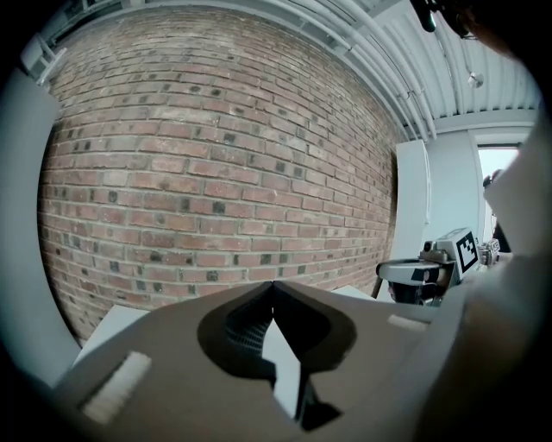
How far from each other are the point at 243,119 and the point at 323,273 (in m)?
0.778

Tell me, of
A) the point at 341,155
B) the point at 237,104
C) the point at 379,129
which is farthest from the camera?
the point at 379,129

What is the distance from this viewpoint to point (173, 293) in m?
0.350

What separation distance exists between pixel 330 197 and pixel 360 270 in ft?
2.056

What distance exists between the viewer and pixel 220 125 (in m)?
0.364

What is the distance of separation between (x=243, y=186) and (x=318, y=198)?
0.332 meters

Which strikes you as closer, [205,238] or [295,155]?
[205,238]

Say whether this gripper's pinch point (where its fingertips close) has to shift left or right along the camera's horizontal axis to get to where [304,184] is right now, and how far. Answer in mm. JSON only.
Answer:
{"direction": "right", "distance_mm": 118}

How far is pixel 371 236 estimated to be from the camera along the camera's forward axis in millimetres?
824

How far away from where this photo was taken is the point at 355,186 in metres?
0.683

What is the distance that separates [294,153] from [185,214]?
0.457 meters

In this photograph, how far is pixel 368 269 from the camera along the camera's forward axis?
2.880 feet

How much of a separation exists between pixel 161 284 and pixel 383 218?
4.685 ft

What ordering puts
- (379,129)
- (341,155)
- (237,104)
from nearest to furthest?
1. (237,104)
2. (341,155)
3. (379,129)

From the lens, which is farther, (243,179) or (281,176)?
(281,176)

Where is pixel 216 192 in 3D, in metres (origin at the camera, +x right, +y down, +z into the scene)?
(-0.184, -0.087, 0.386)

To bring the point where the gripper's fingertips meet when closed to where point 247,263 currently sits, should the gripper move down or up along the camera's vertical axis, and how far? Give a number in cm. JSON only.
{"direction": "down", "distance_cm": 10.7}

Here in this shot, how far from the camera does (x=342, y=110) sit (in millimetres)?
610

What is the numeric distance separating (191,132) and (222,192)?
23.0 centimetres

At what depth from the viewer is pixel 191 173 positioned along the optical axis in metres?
0.348

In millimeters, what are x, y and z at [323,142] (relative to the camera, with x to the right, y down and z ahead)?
(238, -371, 553)

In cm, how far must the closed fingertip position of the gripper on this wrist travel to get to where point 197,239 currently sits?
36.7

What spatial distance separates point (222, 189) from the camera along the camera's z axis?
15.49 inches

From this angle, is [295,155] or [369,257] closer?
[295,155]

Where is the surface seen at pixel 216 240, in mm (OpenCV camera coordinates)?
(-188, 68, 402)

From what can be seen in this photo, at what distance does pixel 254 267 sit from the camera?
0.467m

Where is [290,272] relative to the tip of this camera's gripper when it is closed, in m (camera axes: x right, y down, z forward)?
(0.060, 0.175, 0.427)
